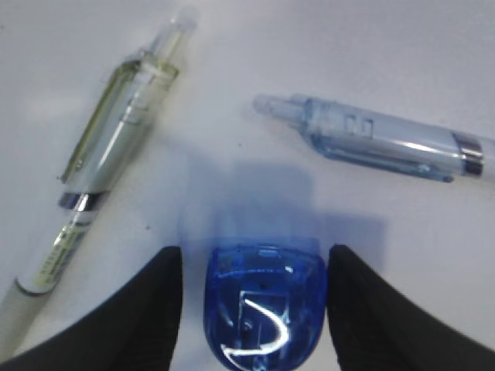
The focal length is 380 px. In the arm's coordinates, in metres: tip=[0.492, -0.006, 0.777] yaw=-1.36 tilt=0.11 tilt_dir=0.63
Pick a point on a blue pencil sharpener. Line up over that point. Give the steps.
Blue pencil sharpener: at (265, 291)
Spot straight below the gripper: (255, 273)
Gap right in the image ≈ 0.004 m
Gap up in the image ≈ 0.000 m
Image right, in the arm's axes = (cos(yaw), sin(yaw)) = (cos(-1.36), sin(-1.36)) = (0.209, -0.978)
Image up, in the arm's axes = (-sin(yaw), cos(yaw)) = (0.978, 0.209)
Move = gap right × image right + gap up × image up = 0.004 × (0.209, -0.978) + 0.000 × (0.978, 0.209) = (0.001, -0.004) m
Goal = tip + move = (0.492, -0.006) + (0.001, -0.004) = (0.493, -0.010) m
Length of the move = √(0.001² + (-0.004)²) = 0.004 m
Already lined up (within 0.02 m)? 0.004 < 0.02, so yes
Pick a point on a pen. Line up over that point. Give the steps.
Pen: at (140, 84)
Spot straight below the gripper: (255, 273)
Gap right in the image ≈ -0.031 m
Gap up in the image ≈ 0.059 m
Image right, in the arm's axes = (cos(yaw), sin(yaw)) = (cos(-1.36), sin(-1.36)) = (0.209, -0.978)
Image up, in the arm's axes = (-sin(yaw), cos(yaw)) = (0.978, 0.209)
Move = gap right × image right + gap up × image up = -0.031 × (0.209, -0.978) + 0.059 × (0.978, 0.209) = (0.051, 0.043) m
Goal = tip + move = (0.492, -0.006) + (0.051, 0.043) = (0.543, 0.037) m
Length of the move = √(0.051² + 0.043²) = 0.067 m
Already lined up (within 0.02 m)? 0.067 ≥ 0.02, so no
